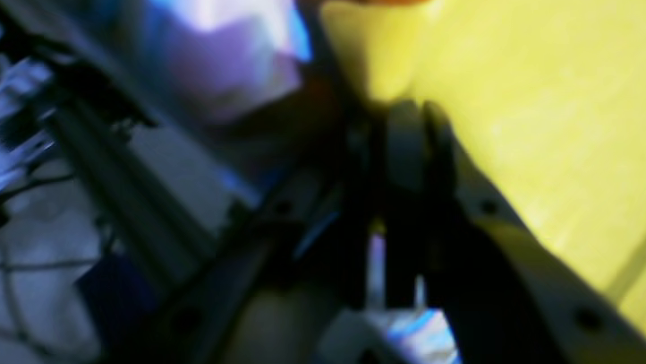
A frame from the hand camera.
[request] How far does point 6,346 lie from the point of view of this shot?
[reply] 82.1cm
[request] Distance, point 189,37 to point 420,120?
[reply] 5.3cm
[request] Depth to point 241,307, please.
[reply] 6.9cm
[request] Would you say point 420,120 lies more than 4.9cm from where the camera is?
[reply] Yes
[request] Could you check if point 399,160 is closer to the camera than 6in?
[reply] Yes
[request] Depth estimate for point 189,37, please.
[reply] 10.8cm
